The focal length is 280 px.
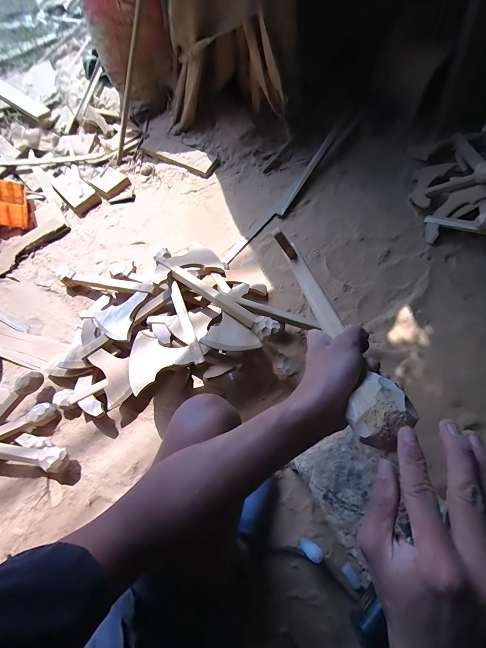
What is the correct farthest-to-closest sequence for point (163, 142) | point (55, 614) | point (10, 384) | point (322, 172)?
point (163, 142) > point (322, 172) > point (10, 384) > point (55, 614)

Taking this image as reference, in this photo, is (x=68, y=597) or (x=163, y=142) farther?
(x=163, y=142)

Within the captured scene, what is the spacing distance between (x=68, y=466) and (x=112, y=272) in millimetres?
528

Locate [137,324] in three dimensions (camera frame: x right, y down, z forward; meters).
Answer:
(-0.288, 0.002, 0.775)

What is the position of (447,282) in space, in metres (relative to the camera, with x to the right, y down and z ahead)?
(0.641, -0.130, 0.884)

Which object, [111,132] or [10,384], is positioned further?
[111,132]

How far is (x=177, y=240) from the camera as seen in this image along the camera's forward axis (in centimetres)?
93.2

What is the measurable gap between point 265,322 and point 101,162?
100.7 centimetres

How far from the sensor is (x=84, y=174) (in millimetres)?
1102

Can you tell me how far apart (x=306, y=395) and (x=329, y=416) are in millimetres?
33

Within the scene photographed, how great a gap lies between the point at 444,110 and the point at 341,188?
1.428 ft

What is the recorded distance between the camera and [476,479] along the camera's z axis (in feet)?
0.662

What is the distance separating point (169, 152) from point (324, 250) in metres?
0.734

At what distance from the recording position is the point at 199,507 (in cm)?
27.8

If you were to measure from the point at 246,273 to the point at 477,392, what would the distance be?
2.354 ft

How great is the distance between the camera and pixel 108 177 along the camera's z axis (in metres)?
1.095

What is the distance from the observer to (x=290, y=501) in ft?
2.197

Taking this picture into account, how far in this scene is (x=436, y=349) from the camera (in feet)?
2.660

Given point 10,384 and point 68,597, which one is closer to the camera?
point 68,597

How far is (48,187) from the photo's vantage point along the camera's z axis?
1102 mm

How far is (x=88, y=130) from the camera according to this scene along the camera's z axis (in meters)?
1.231

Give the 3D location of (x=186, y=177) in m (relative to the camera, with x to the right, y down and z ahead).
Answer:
(-0.214, -0.555, 1.070)

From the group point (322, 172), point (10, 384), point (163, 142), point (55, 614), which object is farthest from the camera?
point (163, 142)
